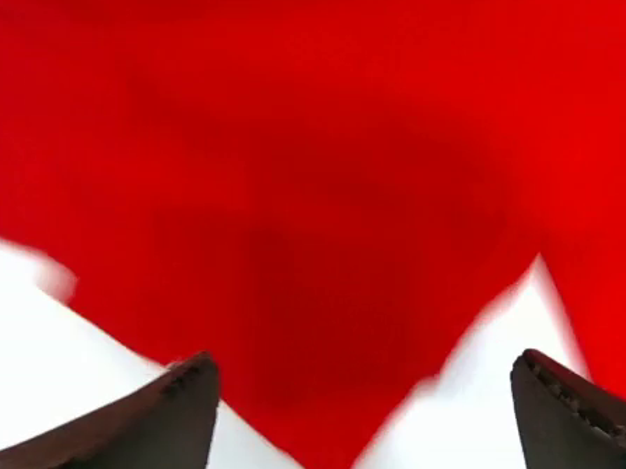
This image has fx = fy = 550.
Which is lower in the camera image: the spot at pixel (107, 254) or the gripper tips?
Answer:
The gripper tips.
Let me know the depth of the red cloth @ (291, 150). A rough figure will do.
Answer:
24cm.
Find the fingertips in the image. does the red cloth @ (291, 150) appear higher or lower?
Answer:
Higher.
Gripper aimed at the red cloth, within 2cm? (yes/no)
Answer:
No.
